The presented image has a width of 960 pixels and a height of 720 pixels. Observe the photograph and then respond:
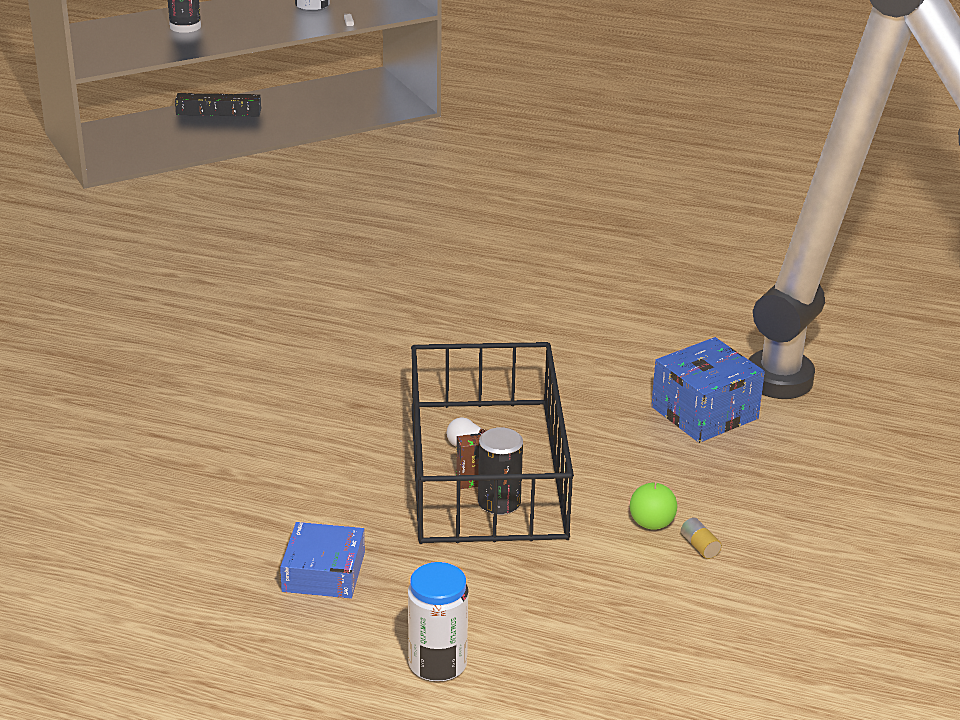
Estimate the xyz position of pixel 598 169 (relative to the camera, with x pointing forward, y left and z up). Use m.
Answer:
(3.637, -0.247, 0.397)

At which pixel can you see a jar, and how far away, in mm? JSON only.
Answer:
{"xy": [437, 621], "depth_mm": 2281}

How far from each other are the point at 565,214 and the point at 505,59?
0.776 metres

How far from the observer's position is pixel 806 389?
2.933m

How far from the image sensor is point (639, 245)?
11.047 feet

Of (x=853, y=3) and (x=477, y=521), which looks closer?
(x=477, y=521)

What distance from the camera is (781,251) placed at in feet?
11.013

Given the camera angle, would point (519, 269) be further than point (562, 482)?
Yes

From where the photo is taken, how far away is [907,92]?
13.097 ft

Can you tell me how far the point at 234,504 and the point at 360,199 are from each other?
3.321ft

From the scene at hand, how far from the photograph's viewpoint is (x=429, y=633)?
90.33 inches

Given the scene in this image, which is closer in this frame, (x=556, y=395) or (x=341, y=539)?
(x=341, y=539)

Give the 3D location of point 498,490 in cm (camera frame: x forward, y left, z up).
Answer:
(262.3, -2.8, -19.6)

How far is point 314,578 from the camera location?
247.3 cm

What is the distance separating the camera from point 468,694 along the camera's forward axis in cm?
232.7

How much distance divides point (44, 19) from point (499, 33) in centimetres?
120.0

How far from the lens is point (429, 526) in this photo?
8.618ft

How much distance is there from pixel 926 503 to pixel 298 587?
97.7 centimetres
